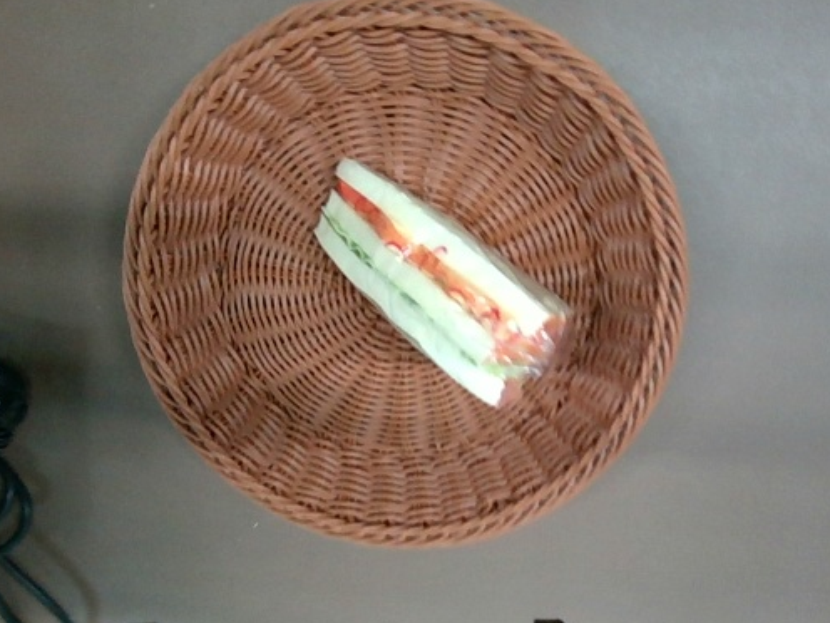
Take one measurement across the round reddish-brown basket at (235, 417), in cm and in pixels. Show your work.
Physical size ≈ 28.8 cm
Edge pixels: (122, 267), (685, 267)
Apparent size = 685 − 122 = 563 px
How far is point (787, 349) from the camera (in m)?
0.405
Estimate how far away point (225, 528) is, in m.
0.449
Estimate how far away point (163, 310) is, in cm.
34.8
